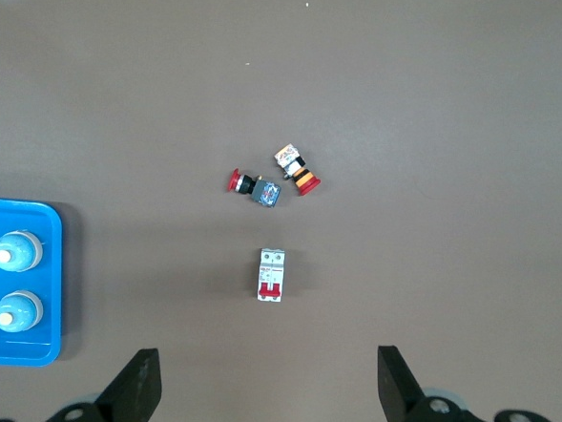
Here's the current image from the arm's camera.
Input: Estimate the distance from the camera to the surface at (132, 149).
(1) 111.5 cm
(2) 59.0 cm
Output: 2
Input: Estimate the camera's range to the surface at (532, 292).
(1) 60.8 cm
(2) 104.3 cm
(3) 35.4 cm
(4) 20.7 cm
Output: 1
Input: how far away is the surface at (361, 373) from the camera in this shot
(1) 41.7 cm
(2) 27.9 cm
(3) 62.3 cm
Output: 3
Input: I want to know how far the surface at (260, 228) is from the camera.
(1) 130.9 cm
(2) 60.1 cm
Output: 2
